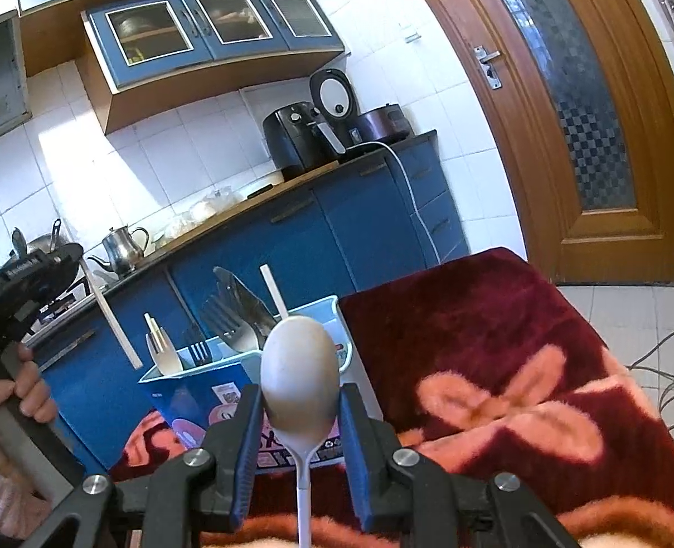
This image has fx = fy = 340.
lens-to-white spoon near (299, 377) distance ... 113 mm
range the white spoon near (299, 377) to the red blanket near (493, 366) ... 229 mm
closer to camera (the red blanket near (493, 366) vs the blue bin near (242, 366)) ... the blue bin
